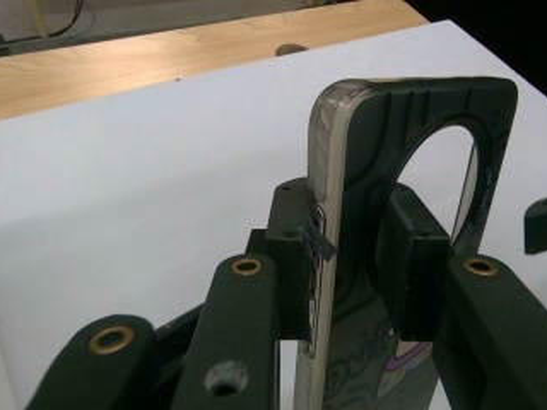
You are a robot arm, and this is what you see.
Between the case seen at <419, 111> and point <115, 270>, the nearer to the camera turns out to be the case seen at <419, 111>.
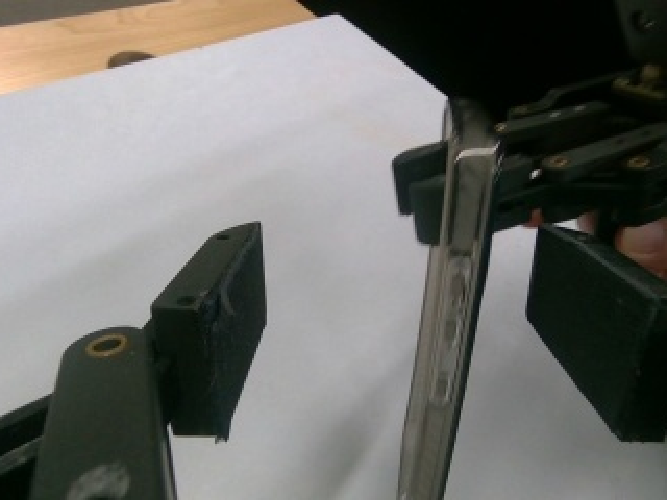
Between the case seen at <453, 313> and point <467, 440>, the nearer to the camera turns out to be the case seen at <453, 313>.
